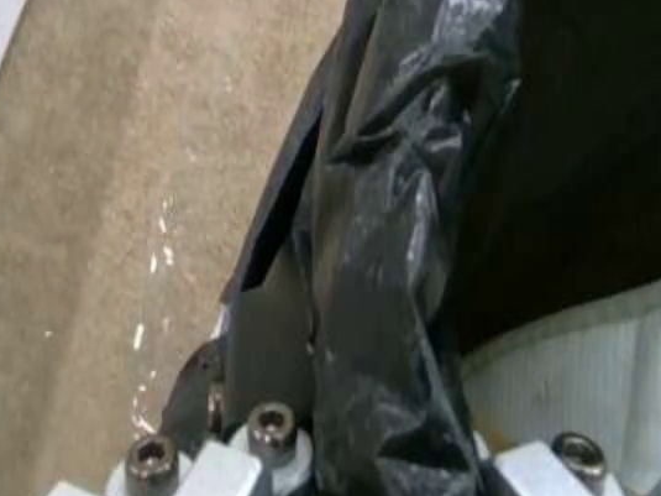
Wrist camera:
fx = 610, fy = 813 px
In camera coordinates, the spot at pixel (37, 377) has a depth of 484 mm.
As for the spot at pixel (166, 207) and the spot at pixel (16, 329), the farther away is the spot at pixel (166, 207).
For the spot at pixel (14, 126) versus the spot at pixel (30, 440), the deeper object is the spot at pixel (14, 126).
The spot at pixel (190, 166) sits 597 mm from the camera.
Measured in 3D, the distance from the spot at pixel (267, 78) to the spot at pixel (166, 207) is 174 mm.
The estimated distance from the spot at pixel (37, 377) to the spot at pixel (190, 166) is 211 mm.
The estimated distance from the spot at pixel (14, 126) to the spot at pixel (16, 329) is 169 mm.
